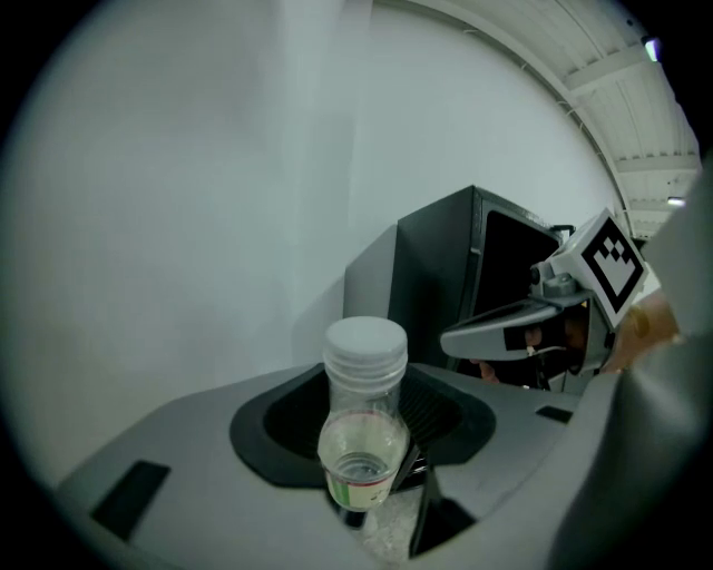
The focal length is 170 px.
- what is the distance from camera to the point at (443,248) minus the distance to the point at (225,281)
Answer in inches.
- around 2.9 inches
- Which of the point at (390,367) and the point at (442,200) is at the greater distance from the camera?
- the point at (442,200)
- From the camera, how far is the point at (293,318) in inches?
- around 19.6 inches
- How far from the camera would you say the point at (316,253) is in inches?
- around 18.7 inches
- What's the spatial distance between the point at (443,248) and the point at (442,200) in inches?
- around 3.9 inches
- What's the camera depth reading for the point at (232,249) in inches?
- around 9.0 inches
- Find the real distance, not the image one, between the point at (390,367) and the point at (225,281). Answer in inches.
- around 10.7 inches
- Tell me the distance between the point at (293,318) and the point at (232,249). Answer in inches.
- around 12.4 inches
